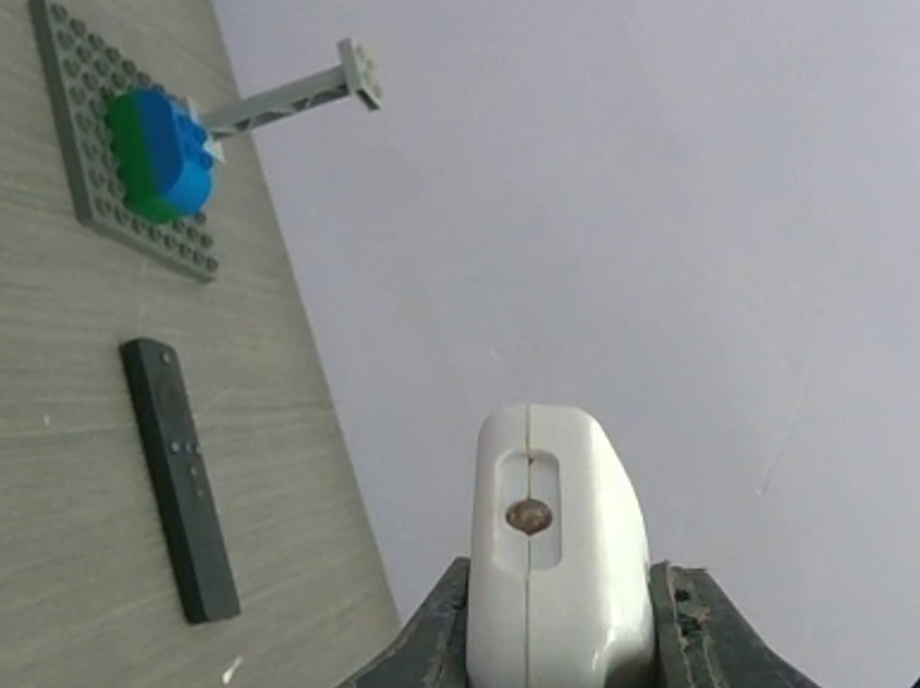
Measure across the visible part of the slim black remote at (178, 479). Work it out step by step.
Actual size ≈ 14.9 cm
Opposite edges: (144, 339), (214, 620)
Size in pixels = √((214 - 144)² + (620 - 339)²) = 290 px
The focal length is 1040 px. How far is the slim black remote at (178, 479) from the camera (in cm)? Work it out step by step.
Distance = focal length · actual size / size in pixels = 1040 · 14.9 / 290 = 53.4 cm
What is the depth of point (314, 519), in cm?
71.5
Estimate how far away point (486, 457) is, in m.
0.123
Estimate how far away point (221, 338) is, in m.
0.651
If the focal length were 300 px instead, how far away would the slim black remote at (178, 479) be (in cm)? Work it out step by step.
Distance = focal length · actual size / size in pixels = 300 · 14.9 / 290 = 15.4 cm
